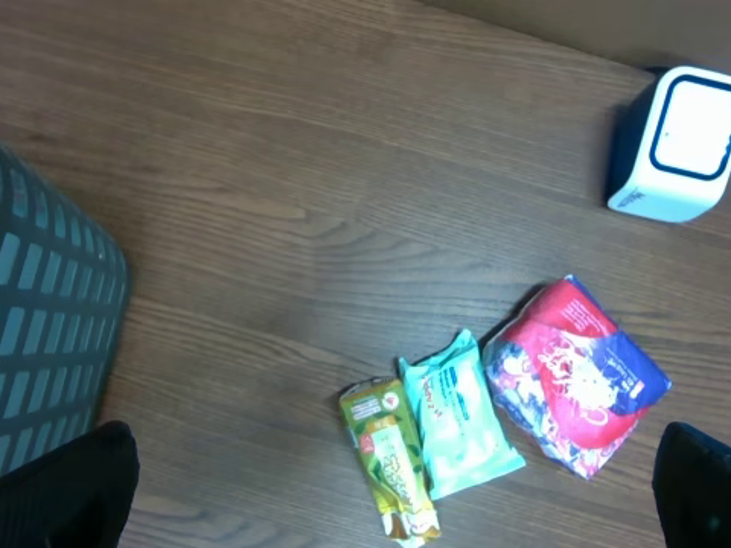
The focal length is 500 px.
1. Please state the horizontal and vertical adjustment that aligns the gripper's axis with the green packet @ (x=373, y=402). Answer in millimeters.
12 mm left and 206 mm down
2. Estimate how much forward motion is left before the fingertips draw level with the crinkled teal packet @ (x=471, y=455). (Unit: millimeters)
approx. 248 mm
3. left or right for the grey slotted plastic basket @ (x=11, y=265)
left
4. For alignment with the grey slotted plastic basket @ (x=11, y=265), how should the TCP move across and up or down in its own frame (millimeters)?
189 mm left and 32 mm down
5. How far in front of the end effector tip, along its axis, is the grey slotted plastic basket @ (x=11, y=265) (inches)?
approx. 6.0 in
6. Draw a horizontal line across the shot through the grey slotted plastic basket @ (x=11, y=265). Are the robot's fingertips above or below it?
below
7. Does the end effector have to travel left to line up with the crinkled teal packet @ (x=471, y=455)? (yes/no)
no
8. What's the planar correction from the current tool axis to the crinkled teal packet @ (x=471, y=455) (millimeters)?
73 mm right and 259 mm down
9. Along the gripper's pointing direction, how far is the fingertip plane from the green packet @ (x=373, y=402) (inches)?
approx. 10.1 in
